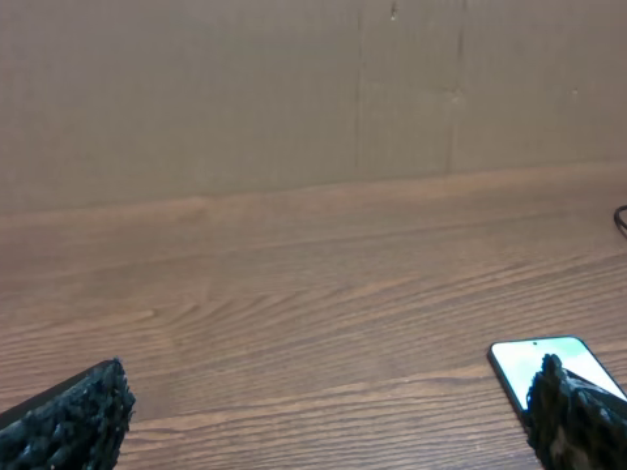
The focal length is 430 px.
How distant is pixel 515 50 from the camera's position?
22.92 inches

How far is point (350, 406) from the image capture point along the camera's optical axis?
29.1cm

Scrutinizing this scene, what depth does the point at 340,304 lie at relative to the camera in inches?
15.22

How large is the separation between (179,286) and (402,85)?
39.8 centimetres

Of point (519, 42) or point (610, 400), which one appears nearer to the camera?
point (610, 400)

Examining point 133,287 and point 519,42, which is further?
point 519,42

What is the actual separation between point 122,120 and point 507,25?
53.3cm

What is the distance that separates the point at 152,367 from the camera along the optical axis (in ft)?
1.091

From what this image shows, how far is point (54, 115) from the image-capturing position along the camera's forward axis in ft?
1.800

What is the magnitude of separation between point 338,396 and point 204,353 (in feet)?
0.380

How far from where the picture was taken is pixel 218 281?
43.1 cm

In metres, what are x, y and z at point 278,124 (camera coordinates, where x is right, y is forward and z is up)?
(-0.047, 0.589, 0.152)

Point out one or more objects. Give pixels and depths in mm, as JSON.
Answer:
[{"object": "brown wall", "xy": [337, 90], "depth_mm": 578}]

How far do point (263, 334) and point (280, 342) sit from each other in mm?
18

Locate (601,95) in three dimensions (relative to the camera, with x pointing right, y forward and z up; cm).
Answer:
(44.6, 62.8, 21.6)

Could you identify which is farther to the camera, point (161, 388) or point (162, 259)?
point (162, 259)

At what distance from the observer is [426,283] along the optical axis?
1.337ft

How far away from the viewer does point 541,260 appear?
0.431 meters
